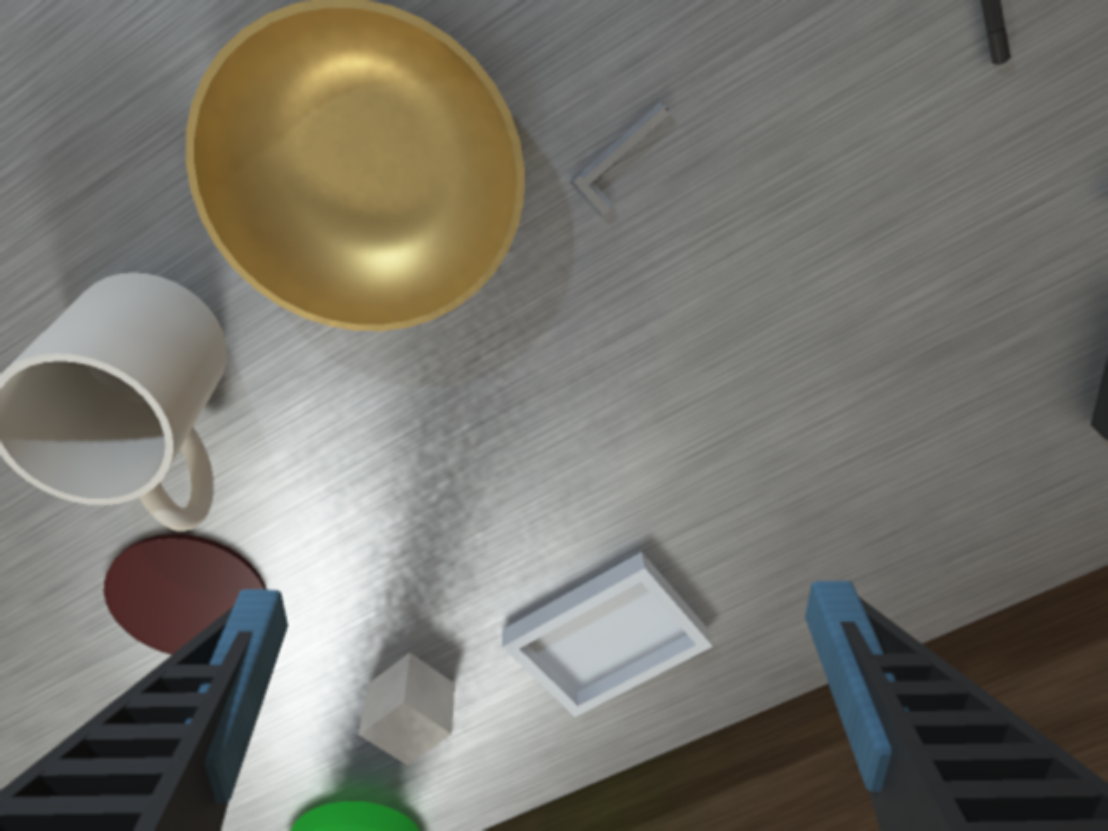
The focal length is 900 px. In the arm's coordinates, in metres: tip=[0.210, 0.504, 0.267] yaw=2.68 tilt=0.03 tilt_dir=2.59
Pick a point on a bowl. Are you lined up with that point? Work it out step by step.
Bowl: pixel (355, 165)
Going straight down, the gripper lands at: (524, 145)
Error right in the image ≈ -0.068 m
Error up in the image ≈ -0.006 m
Image right, in the arm's axes = (cos(yaw), sin(yaw)) = (cos(2.68), sin(2.68)) = (-0.895, 0.445)
Image up, in the arm's axes = (-sin(yaw), cos(yaw)) = (-0.445, -0.895)
Move = error right * image right + error up * image up = -0.068 * (-0.895, 0.445) + (-0.006) * (-0.445, -0.895) = (0.064, -0.025) m
Goal = tip + move = (0.210, 0.504) + (0.064, -0.025) = (0.274, 0.479) m
Distance to move = sqrt(0.064^2 + (-0.025)^2) = 0.069 m
Lined up (within 0.02 m)? 0.069 >= 0.02, so no
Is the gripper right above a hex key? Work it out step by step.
Hex key: pixel (613, 156)
Going straight down, the gripper lands at: (524, 145)
Error right in the image ≈ 0.037 m
Error up in the image ≈ -0.004 m
Image right, in the arm's axes = (cos(yaw), sin(yaw)) = (cos(2.68), sin(2.68)) = (-0.895, 0.445)
Image up, in the arm's axes = (-sin(yaw), cos(yaw)) = (-0.445, -0.895)
Move = error right * image right + error up * image up = 0.037 * (-0.895, 0.445) + (-0.004) * (-0.445, -0.895) = (-0.031, 0.020) m
Goal = tip + move = (0.210, 0.504) + (-0.031, 0.020) = (0.179, 0.524) m
Distance to move = sqrt((-0.031)^2 + 0.020^2) = 0.037 m
Lined up (within 0.02 m)? 0.037 >= 0.02, so no
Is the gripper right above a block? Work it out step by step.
Block: pixel (407, 708)
Going straight down, the gripper lands at: (524, 145)
Error right in the image ≈ -0.070 m
Error up in the image ≈ -0.292 m
Image right, in the arm's axes = (cos(yaw), sin(yaw)) = (cos(2.68), sin(2.68)) = (-0.895, 0.445)
Image up, in the arm's axes = (-sin(yaw), cos(yaw)) = (-0.445, -0.895)
Move = error right * image right + error up * image up = -0.070 * (-0.895, 0.445) + (-0.292) * (-0.445, -0.895) = (0.193, 0.230) m
Goal = tip + move = (0.210, 0.504) + (0.193, 0.230) = (0.403, 0.734) m
Distance to move = sqrt(0.193^2 + 0.230^2) = 0.300 m
Lined up (within 0.02 m)? 0.300 >= 0.02, so no
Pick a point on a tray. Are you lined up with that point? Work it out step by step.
Tray: pixel (606, 636)
Going straight down, the gripper lands at: (524, 145)
Error right in the image ≈ 0.040 m
Error up in the image ≈ -0.276 m
Image right, in the arm's axes = (cos(yaw), sin(yaw)) = (cos(2.68), sin(2.68)) = (-0.895, 0.445)
Image up, in the arm's axes = (-sin(yaw), cos(yaw)) = (-0.445, -0.895)
Move = error right * image right + error up * image up = 0.040 * (-0.895, 0.445) + (-0.276) * (-0.445, -0.895) = (0.087, 0.265) m
Goal = tip + move = (0.210, 0.504) + (0.087, 0.265) = (0.297, 0.769) m
Distance to move = sqrt(0.087^2 + 0.265^2) = 0.279 m
Lined up (within 0.02 m)? 0.279 >= 0.02, so no
